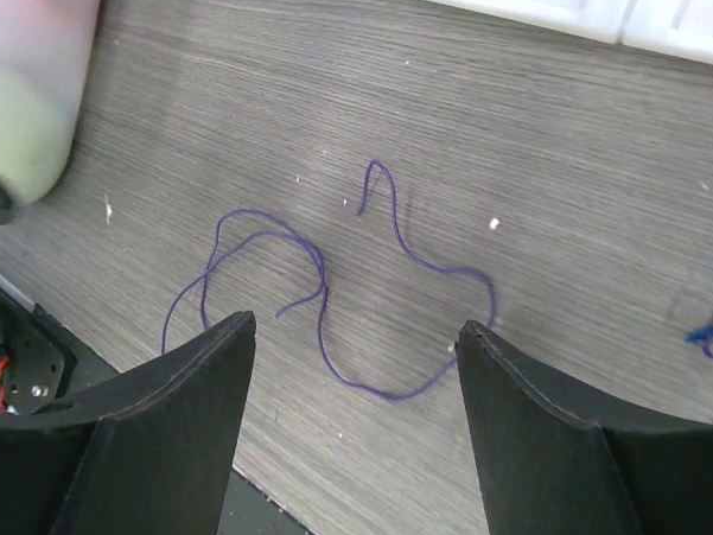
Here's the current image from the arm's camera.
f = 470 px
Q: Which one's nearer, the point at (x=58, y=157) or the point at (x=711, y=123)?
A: The point at (x=711, y=123) is nearer.
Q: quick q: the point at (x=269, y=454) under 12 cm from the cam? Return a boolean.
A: False
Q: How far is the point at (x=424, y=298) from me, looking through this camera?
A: Close to 22.8 cm.
